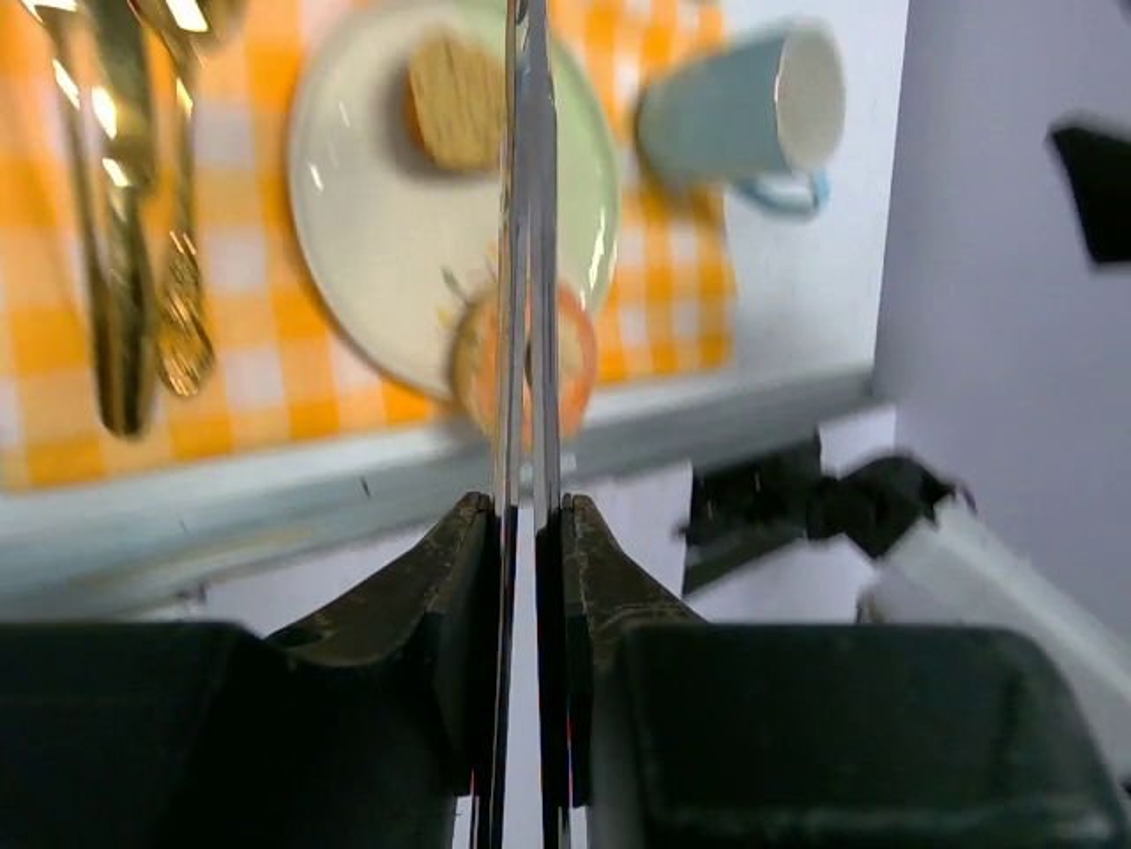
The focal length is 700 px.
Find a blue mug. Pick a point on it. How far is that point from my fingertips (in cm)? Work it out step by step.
Where the fingertips would meet: at (527, 509), depth ≈ 14.9 cm
Blue mug: at (748, 115), depth ≈ 38.0 cm
Ahead = object depth - fingertip depth = 38.0 - 14.9 = 23.1 cm
Right of the fingertips ≈ 11.4 cm
Down from the fingertips ≈ -19.1 cm
Straight-line distance = √(ahead² + right² + down²) = √(23.1² + 11.4² + (-19.1)²) = 32.1 cm
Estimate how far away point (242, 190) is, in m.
0.295
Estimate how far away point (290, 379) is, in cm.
32.4
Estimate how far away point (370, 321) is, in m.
0.341
